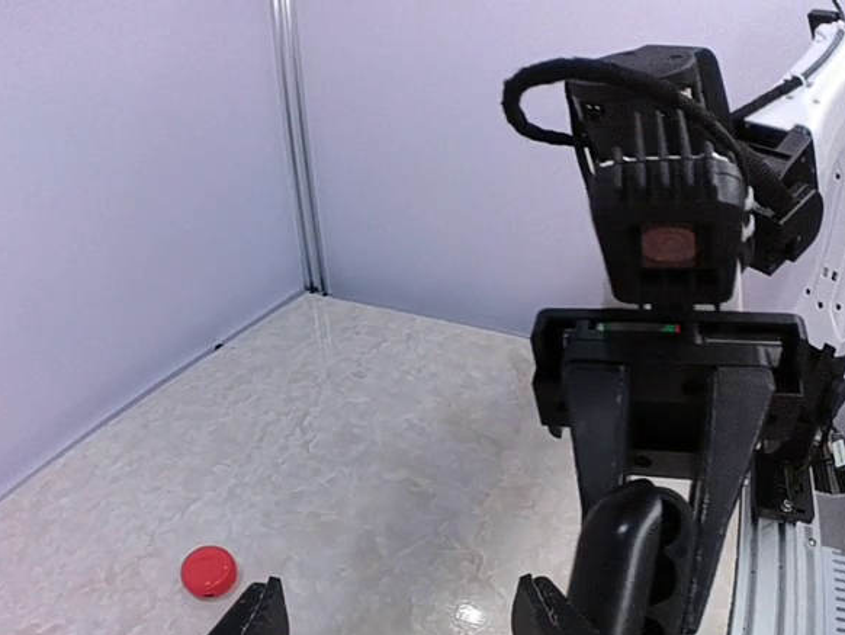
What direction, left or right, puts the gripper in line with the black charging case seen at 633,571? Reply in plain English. The black charging case seen at 633,571? right.
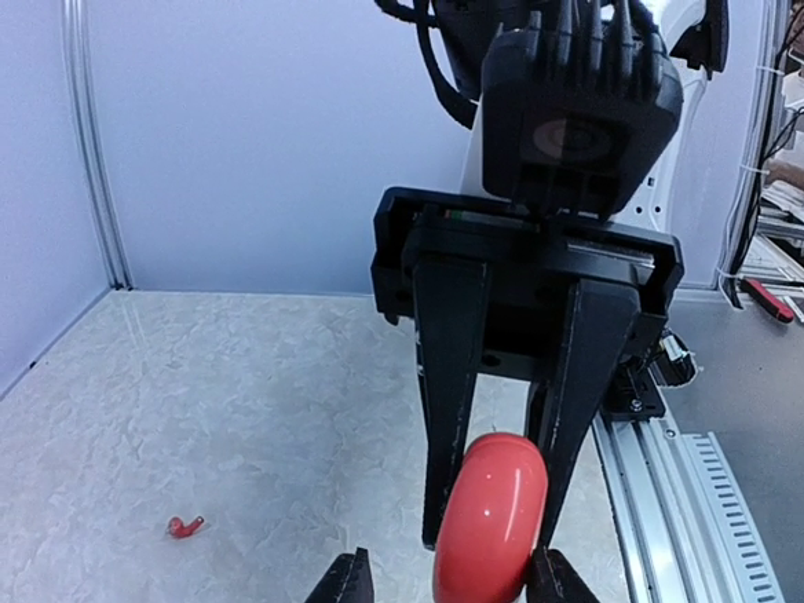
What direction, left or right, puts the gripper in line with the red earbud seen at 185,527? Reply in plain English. The red earbud seen at 185,527? left.
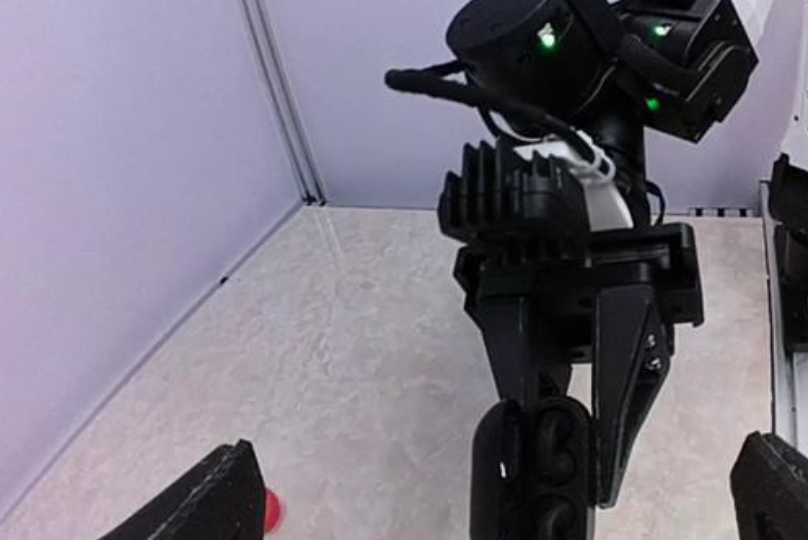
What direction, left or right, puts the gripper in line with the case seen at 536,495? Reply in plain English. The case seen at 536,495? right.
